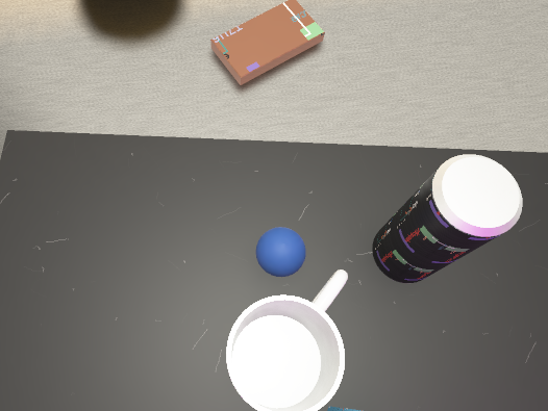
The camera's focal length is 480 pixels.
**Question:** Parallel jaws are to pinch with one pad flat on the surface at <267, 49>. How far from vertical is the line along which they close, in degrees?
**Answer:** 0 degrees.

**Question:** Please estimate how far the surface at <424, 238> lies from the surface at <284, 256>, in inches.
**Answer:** 4.0 inches.

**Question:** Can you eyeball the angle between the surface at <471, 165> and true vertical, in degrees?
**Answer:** 90 degrees.

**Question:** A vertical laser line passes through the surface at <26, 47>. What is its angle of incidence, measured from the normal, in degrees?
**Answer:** 0 degrees.

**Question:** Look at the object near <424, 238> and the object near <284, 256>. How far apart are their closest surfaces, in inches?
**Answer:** 2.3 inches.

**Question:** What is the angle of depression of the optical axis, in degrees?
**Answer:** 68 degrees.

